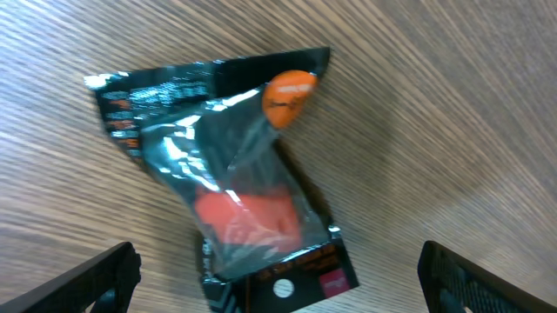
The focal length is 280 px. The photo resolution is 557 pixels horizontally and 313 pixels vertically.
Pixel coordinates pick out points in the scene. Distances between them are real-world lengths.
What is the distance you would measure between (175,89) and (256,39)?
40 mm

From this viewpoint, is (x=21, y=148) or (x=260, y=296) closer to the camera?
(x=21, y=148)

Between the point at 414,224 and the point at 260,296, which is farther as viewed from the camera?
the point at 414,224

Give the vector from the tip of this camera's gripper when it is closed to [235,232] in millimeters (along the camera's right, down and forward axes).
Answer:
(-17, -2, 23)

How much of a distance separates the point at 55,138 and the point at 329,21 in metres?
0.114

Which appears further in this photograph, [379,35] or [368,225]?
[368,225]

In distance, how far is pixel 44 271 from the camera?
0.124 m

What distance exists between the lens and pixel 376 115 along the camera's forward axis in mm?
138

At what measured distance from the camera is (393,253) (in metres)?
0.188

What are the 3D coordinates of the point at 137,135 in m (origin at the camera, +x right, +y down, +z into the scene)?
(-0.046, -0.007, 0.092)

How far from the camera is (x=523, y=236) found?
0.226m

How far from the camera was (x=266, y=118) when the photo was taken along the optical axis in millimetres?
94

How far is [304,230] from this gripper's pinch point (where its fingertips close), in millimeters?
43

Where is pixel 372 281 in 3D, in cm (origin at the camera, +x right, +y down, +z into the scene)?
(6.4, 8.6, 19.4)

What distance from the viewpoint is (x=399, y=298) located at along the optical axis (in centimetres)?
21.2

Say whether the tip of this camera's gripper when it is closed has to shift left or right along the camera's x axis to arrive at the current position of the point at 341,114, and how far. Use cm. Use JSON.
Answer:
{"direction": "right", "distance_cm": 3.0}

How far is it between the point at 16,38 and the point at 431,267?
0.149 metres

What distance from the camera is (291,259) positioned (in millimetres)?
154

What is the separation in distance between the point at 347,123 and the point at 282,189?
46 millimetres

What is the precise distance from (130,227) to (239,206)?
0.180ft

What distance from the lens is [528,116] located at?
169mm

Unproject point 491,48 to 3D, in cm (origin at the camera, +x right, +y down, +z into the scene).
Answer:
(10.7, -5.5, 14.1)

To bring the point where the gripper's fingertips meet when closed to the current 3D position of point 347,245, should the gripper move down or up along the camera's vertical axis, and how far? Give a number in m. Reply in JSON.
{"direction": "down", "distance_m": 0.020}

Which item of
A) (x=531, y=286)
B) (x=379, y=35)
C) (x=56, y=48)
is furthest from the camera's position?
(x=531, y=286)

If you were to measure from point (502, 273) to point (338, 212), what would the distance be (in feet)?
0.637

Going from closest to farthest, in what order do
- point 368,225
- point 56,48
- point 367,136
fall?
point 56,48 → point 367,136 → point 368,225

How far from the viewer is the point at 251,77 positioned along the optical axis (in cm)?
8.8
